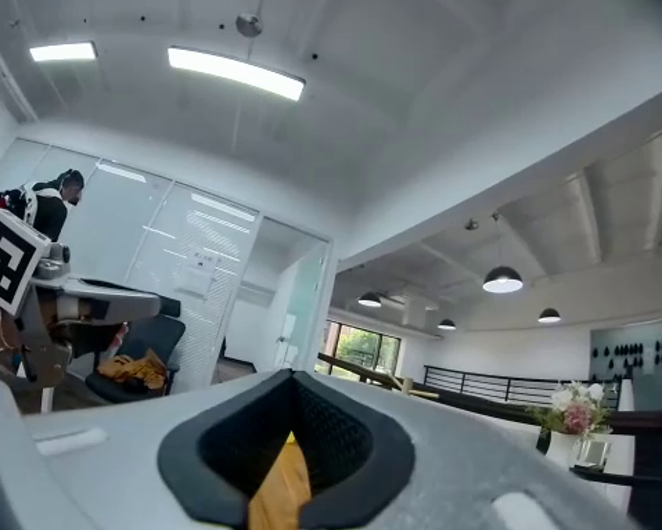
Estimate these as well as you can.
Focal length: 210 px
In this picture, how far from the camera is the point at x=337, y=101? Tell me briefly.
Along the camera's viewing axis, the point at x=337, y=101 is 202.2 centimetres out.

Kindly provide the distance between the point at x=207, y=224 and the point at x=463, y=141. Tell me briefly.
The real-world distance between the point at x=207, y=224 and the point at x=463, y=141 is approximately 239.8 centimetres.

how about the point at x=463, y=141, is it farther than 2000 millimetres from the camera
no

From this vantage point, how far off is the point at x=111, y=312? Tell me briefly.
Looking through the camera, the point at x=111, y=312 is about 11.8 centimetres away.

